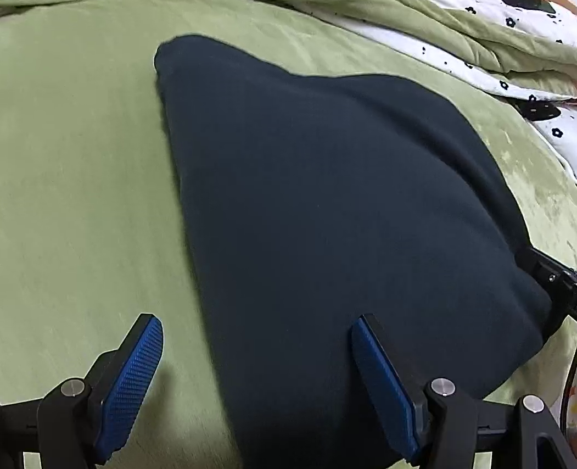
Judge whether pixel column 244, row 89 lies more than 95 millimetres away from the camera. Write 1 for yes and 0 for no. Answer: 1
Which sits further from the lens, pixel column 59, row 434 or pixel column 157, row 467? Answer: pixel column 157, row 467
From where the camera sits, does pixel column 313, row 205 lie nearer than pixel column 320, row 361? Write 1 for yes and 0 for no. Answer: 0
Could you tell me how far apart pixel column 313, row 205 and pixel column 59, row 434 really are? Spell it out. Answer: one hundred forty-four millimetres
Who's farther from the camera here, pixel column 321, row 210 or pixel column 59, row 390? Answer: pixel column 321, row 210
